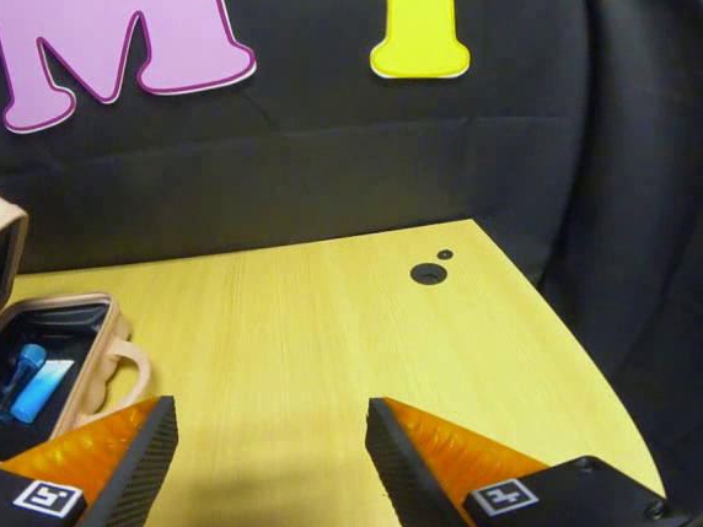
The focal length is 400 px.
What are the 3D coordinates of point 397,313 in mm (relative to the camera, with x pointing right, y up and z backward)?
(65, -78, -536)

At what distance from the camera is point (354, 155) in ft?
1.879

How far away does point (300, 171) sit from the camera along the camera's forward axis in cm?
56.7

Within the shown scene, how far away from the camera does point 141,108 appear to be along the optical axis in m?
0.419

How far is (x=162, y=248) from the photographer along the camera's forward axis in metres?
0.610

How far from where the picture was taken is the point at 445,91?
536mm

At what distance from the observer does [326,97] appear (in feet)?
1.620

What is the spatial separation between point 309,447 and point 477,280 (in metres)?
0.368

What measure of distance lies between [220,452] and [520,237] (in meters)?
0.700

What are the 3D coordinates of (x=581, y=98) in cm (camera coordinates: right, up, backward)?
(46.1, 32.9, -59.6)

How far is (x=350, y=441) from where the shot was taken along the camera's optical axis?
1.212 ft

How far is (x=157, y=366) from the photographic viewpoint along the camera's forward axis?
44.7 centimetres

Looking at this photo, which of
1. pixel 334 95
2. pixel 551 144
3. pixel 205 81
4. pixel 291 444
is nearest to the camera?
pixel 291 444

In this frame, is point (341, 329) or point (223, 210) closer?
point (341, 329)

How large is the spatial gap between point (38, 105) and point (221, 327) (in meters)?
0.436

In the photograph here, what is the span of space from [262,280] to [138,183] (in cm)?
25.6

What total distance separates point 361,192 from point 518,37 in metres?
0.402

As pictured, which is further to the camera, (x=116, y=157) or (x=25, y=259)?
(x=25, y=259)

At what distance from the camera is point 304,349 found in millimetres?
485

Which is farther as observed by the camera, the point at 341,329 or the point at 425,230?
the point at 425,230

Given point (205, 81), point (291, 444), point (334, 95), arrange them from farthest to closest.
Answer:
1. point (334, 95)
2. point (205, 81)
3. point (291, 444)

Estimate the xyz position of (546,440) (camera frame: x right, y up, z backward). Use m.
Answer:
(0.221, -0.213, -0.348)

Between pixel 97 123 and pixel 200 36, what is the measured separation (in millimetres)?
193
